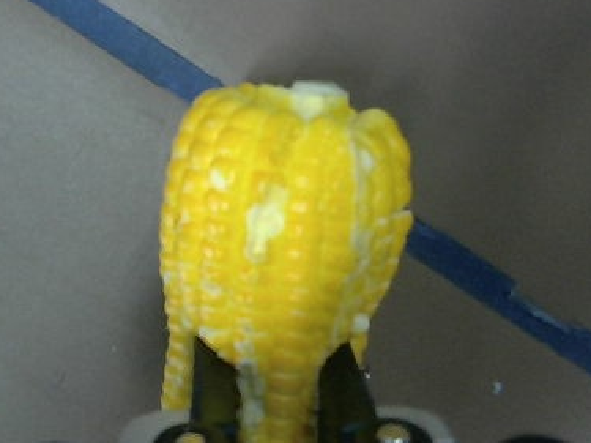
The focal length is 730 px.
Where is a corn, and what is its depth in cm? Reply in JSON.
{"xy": [287, 221], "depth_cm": 13.3}
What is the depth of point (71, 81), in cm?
19.1
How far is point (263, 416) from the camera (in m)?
0.138
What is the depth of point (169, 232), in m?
0.145
